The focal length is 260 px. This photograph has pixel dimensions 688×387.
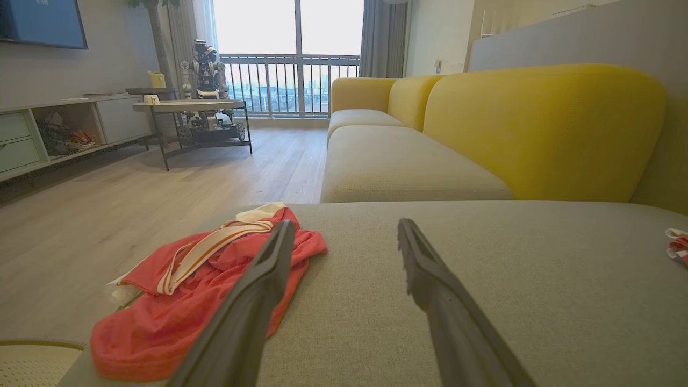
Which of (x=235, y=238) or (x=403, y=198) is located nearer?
(x=235, y=238)

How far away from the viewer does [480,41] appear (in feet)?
5.300

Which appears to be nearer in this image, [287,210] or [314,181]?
[287,210]

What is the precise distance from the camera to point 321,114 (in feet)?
13.206

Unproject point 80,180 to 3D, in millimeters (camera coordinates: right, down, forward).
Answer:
(-1839, -163, 1739)

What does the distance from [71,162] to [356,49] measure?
3.449m

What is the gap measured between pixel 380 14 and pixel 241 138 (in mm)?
2364

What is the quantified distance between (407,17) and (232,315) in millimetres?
4037

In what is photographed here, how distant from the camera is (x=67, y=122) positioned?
6.213 ft

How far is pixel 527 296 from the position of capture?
297 mm

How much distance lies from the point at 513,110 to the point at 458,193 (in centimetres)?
36.2

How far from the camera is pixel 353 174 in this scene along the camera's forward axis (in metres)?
0.798

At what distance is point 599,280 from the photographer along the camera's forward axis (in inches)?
12.53

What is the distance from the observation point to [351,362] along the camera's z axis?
23.6 cm

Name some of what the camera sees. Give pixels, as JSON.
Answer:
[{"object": "crumpled garment", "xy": [178, 306]}]

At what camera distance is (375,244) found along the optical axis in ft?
1.285

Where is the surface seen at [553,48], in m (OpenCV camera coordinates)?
(0.857, -0.642, 1.042)

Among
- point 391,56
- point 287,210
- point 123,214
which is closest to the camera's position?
point 287,210
